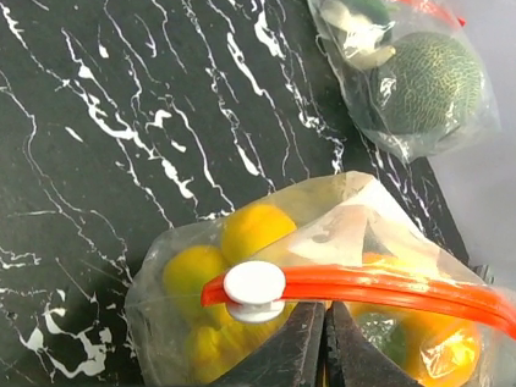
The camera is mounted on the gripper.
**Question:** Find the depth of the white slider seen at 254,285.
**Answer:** 5in.

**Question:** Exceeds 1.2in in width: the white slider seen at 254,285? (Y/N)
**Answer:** N.

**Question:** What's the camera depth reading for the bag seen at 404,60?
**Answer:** 19in.

